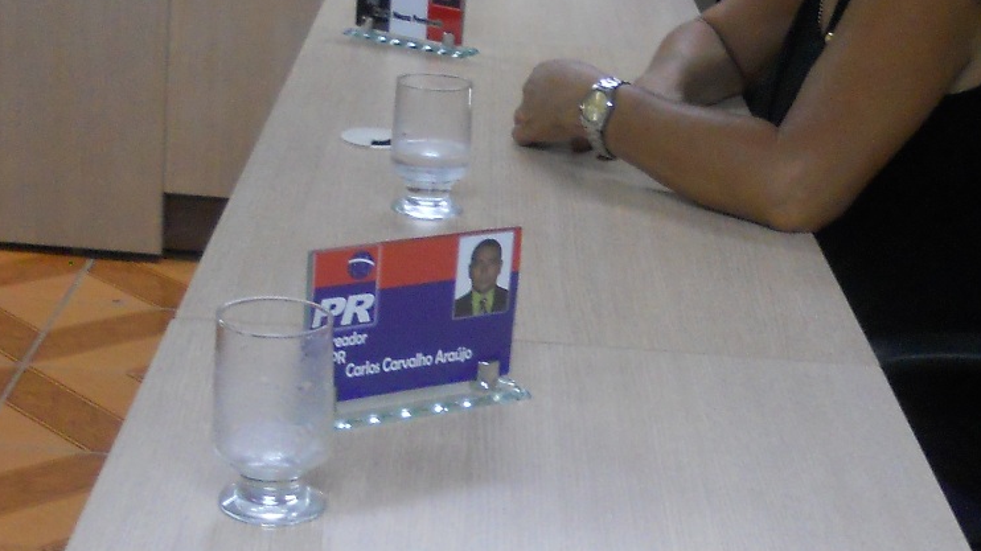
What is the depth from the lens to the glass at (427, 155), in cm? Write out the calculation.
Edge pixels: (435, 72), (423, 220)
Real size parallel to the image plane ≈ 13.6 cm
Size in pixels = √((435 − 423)² + (220 − 72)²) = 148 px
Focal length ≈ 2060 px
Distance = focal length × real size ÷ size in pixels = 2060 × 13.6 ÷ 148 = 189.3 cm
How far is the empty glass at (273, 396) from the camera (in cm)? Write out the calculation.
Edge pixels: (273, 296), (273, 525)
Real size parallel to the image plane ≈ 13.8 cm
Size in pixels = 525 − 296 = 229 px
Distance = focal length × real size ÷ size in pixels = 2060 × 13.8 ÷ 229 = 124.1 cm
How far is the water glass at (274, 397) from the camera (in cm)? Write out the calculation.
Edge pixels: (272, 296), (272, 525)
Real size parallel to the image plane ≈ 13.8 cm
Size in pixels = 525 − 296 = 229 px
Distance = focal length × real size ÷ size in pixels = 2060 × 13.8 ÷ 229 = 124.1 cm
